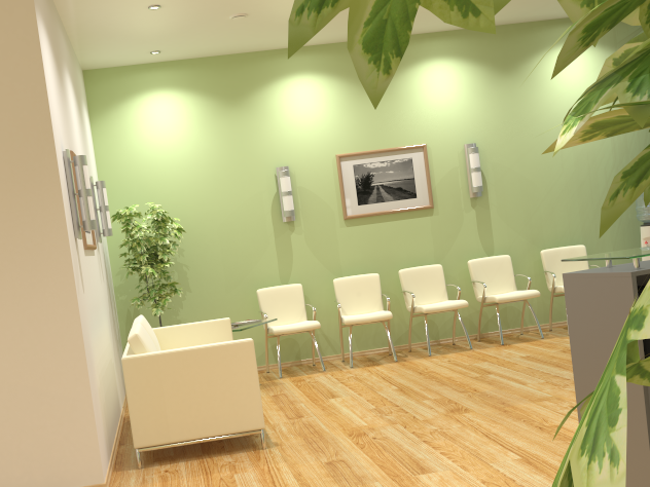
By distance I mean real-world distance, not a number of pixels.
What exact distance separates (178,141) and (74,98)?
2.02 m

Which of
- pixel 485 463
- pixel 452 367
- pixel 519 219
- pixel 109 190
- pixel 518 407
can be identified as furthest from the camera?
pixel 519 219

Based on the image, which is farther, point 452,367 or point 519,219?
point 519,219

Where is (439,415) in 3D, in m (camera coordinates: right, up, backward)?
(0.80, -1.21, -6.40)

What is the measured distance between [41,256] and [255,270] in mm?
4442

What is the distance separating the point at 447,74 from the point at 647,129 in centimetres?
236

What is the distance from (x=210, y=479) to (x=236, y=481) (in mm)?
205

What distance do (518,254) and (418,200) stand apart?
1.28 meters

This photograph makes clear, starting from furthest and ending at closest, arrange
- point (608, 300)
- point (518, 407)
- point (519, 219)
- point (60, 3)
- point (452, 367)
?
point (519, 219) > point (452, 367) > point (60, 3) > point (518, 407) > point (608, 300)

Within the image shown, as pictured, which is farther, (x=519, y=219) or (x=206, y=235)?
(x=519, y=219)

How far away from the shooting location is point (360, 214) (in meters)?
9.86

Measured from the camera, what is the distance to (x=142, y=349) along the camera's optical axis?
5.95 metres

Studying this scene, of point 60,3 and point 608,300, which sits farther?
point 60,3

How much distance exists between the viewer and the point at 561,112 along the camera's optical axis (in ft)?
33.8

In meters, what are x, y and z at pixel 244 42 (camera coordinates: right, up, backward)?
(-0.81, 2.00, -9.19)

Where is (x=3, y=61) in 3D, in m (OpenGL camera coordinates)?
(-1.88, 1.07, -5.30)

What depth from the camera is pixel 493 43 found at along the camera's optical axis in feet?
33.3

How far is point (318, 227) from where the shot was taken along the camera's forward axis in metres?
9.80

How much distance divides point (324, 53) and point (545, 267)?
10.8 feet

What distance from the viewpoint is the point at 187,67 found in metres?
9.56

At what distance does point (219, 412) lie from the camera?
19.4ft

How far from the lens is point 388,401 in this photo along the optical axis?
714 centimetres

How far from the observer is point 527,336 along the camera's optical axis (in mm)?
9798
